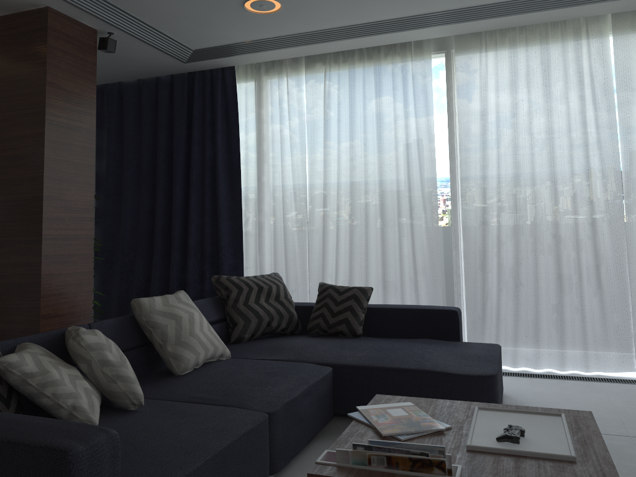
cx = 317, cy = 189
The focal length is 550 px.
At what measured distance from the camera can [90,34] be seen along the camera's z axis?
13.1 ft

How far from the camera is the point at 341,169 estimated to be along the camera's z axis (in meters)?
4.65

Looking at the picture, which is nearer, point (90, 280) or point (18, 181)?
point (18, 181)

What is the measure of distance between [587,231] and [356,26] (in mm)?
2241

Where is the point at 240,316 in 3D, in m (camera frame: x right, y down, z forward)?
(-0.51, 0.84, 3.61)

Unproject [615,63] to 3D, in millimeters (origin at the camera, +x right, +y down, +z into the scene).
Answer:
(2143, -908, 3956)

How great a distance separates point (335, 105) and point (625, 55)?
2.22 metres

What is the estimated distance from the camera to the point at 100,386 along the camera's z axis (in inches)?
84.4

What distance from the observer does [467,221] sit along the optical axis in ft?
13.8

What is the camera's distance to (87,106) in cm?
393

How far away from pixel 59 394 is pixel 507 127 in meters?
3.50

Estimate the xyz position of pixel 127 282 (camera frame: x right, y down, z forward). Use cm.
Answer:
(-181, 88, 521)

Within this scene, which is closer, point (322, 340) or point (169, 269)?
point (322, 340)

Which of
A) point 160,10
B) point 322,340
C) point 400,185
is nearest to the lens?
point 322,340

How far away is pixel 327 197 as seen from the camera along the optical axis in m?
4.63

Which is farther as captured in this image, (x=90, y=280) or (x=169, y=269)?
(x=169, y=269)

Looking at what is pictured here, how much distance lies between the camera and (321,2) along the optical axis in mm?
3654

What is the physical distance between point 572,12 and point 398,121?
1476mm

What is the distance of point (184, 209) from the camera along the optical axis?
16.7 feet

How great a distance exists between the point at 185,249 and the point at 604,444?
157 inches

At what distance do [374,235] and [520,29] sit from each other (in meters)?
1.97

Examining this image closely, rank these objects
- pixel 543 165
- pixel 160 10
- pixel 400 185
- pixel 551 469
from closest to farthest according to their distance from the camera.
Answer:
1. pixel 551 469
2. pixel 160 10
3. pixel 543 165
4. pixel 400 185

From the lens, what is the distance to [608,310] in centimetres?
384
